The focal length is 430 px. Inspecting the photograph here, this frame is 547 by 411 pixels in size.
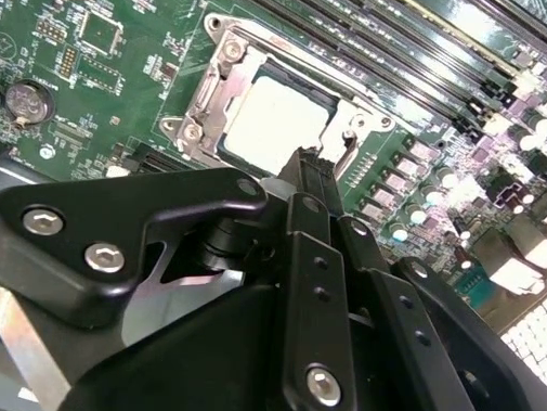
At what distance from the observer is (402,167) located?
8.61 inches

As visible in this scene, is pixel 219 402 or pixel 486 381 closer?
pixel 219 402

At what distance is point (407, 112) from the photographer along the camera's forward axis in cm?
21.0

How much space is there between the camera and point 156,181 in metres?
0.10

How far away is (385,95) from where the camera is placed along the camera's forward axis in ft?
0.67

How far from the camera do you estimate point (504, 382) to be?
0.09 m

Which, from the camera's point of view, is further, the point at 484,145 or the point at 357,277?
the point at 484,145

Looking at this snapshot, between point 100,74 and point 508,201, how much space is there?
21.8 cm

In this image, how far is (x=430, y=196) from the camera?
0.740ft

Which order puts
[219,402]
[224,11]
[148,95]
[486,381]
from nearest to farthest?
[219,402]
[486,381]
[224,11]
[148,95]

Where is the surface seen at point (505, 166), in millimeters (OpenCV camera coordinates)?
(122, -21, 224)

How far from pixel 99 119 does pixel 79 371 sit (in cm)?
17.9

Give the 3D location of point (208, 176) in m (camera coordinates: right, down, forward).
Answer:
(-0.017, -0.008, 0.112)

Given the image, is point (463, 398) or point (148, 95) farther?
point (148, 95)

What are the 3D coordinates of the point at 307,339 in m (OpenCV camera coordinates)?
(0.006, 0.022, 0.072)

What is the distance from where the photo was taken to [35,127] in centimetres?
22.2

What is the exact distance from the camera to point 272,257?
10.8 cm

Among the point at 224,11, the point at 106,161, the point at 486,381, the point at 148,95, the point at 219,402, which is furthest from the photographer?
the point at 106,161

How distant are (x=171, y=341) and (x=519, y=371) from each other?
0.255ft

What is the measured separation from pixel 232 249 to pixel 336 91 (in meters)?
0.12

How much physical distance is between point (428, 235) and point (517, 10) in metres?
0.12

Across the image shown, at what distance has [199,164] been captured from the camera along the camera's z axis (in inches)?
9.01
